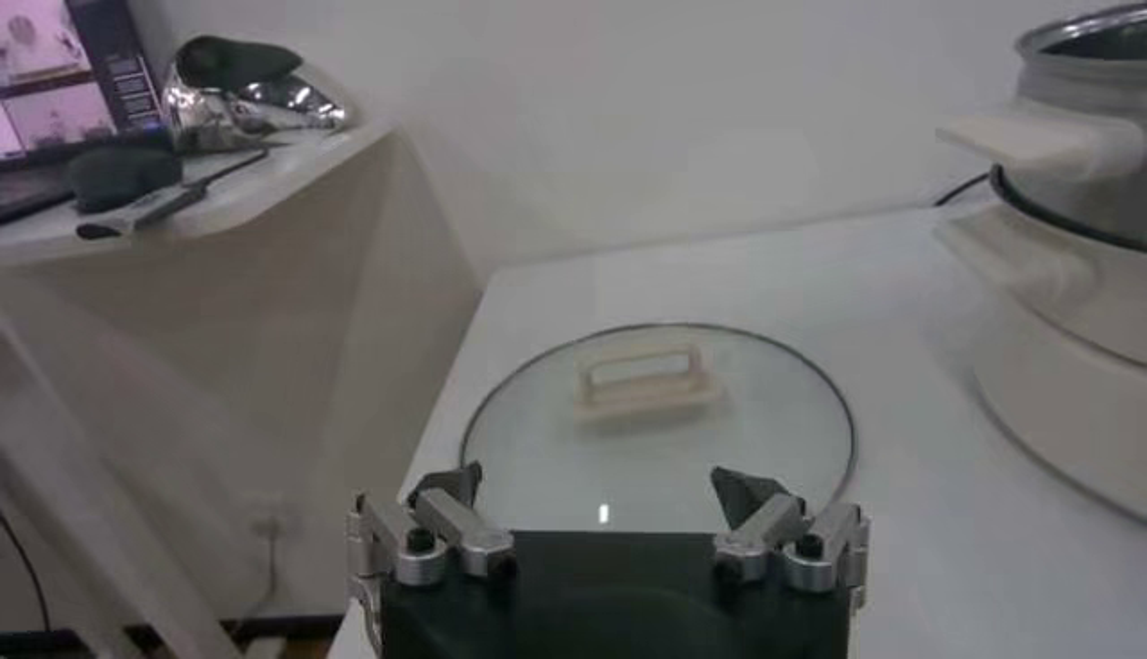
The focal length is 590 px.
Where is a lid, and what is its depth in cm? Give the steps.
Location: (651, 403)
Edge pixels: (470, 427), (853, 427)
Span in pixels = 853 − 470 = 383 px
Physical span ≈ 28.3 cm
Depth = focal length × physical span / span in pixels = 590 × 28.3 / 383 = 43.6 cm
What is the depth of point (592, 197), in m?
0.711
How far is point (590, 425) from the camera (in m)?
0.450
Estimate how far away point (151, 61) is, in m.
0.640
